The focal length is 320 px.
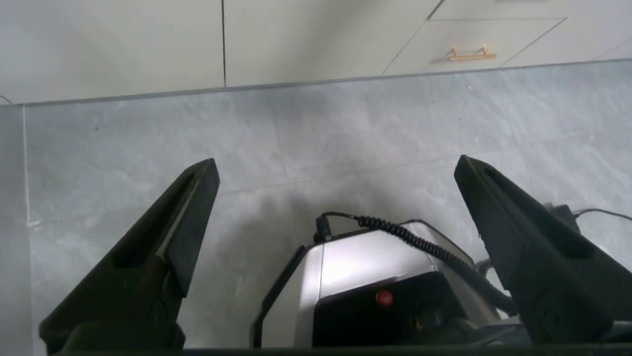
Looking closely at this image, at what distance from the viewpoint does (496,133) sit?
1.026 metres

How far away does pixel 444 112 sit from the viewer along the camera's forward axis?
995mm

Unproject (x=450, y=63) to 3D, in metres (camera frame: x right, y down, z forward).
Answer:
(0.360, -0.309, 0.847)

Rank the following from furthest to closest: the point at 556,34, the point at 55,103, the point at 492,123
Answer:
the point at 492,123
the point at 556,34
the point at 55,103

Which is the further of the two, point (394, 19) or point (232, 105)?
point (232, 105)

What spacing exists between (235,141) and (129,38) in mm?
344

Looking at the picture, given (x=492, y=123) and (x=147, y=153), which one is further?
(x=492, y=123)

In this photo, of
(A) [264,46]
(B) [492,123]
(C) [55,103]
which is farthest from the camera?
(B) [492,123]

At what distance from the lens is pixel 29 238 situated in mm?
655

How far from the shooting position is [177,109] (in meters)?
0.794

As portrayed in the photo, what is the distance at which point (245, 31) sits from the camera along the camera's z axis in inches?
22.15

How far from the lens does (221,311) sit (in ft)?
2.372

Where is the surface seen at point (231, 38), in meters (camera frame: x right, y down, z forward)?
(-0.147, -0.254, 0.572)

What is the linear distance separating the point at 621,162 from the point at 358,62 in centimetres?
108.7

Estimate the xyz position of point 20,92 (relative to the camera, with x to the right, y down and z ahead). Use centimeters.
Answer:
(-53.0, -15.9, 57.7)

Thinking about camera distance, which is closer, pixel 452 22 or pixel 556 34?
pixel 452 22

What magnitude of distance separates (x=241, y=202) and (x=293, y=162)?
0.169m

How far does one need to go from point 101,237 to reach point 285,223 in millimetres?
407

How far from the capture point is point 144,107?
2.542 ft

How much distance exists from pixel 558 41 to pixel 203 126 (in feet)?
3.189

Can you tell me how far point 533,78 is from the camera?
1125mm

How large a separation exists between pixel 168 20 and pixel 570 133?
4.184 ft

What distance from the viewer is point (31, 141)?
690 millimetres
